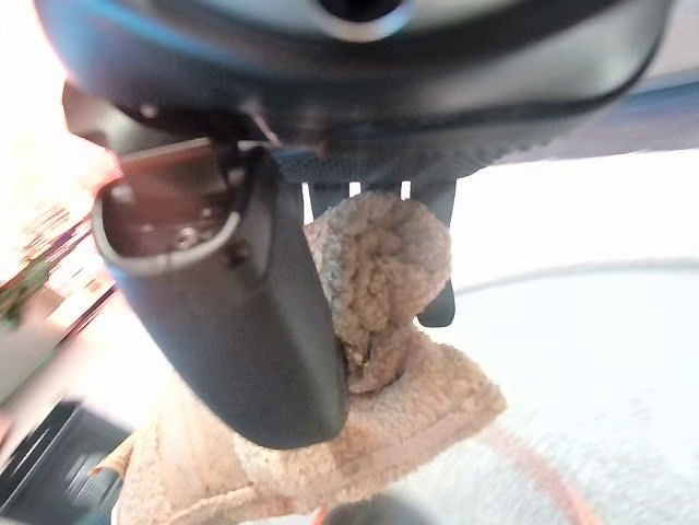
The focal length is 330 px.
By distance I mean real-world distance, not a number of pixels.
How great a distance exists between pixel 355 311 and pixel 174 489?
104 mm

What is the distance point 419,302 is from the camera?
0.092 m

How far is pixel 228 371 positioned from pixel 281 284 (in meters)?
0.021

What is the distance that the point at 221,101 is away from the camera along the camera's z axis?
0.049 m

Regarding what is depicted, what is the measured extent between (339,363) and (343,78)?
6.3 centimetres

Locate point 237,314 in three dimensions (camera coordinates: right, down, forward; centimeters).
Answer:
(-2.0, 0.8, 5.8)

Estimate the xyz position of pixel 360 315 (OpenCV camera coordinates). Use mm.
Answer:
(3, 12, 87)

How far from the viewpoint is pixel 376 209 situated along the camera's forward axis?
90 mm

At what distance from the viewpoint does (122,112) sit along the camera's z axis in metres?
0.050

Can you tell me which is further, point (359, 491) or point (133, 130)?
point (359, 491)

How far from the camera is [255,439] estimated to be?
7.9 centimetres

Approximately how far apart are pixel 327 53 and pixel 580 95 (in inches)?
1.53

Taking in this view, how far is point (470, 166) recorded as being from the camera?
0.072m

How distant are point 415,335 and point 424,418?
24mm

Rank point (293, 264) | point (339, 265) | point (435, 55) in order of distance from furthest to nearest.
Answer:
point (339, 265)
point (293, 264)
point (435, 55)

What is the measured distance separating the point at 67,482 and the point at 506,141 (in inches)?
31.97

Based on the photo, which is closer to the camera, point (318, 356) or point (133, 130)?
point (133, 130)

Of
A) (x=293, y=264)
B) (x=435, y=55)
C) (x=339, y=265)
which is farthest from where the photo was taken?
(x=339, y=265)

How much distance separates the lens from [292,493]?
0.101 m

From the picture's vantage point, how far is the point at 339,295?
0.086m

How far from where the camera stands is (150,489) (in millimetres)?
129

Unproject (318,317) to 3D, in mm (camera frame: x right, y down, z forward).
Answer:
(-7, 10, 73)

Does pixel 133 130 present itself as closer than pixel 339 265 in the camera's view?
Yes
